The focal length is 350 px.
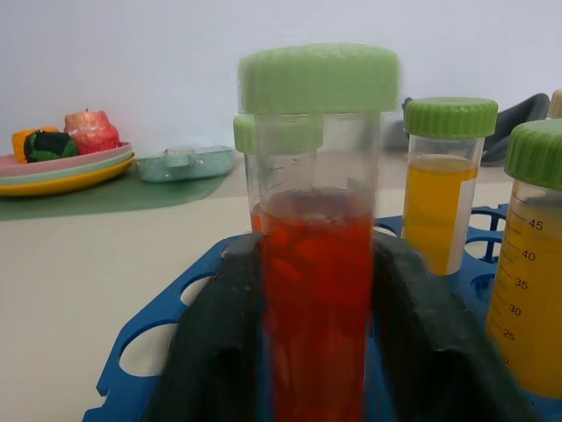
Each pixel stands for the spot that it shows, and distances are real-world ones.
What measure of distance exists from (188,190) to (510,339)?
0.389 meters

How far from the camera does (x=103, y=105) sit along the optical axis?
0.542 metres

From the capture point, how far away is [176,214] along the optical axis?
371 millimetres

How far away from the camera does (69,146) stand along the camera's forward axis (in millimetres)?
459

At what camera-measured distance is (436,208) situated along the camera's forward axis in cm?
15.6

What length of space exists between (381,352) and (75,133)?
21.38 inches

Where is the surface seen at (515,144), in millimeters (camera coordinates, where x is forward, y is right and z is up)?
(100, 68, 20)

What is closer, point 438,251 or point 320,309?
point 320,309

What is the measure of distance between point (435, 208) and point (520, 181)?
56 mm

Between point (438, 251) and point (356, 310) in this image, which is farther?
point (438, 251)

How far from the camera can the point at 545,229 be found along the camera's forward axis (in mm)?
96

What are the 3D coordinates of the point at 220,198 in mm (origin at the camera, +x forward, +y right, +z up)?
(411, -71, 16)

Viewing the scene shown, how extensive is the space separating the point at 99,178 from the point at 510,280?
475mm

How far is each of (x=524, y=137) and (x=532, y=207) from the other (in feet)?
0.066

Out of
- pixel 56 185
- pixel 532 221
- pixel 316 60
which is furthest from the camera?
pixel 56 185

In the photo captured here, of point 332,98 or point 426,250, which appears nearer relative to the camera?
point 332,98

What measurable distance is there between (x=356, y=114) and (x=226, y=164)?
43.8cm

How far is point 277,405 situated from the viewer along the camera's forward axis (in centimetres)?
9.7

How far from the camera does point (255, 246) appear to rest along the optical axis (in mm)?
88

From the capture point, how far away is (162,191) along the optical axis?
44.7 centimetres

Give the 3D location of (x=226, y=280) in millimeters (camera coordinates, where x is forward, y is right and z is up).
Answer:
(73, -12, -15)

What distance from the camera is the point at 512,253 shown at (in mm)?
107

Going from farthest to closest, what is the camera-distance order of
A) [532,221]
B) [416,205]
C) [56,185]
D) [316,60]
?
[56,185]
[416,205]
[532,221]
[316,60]
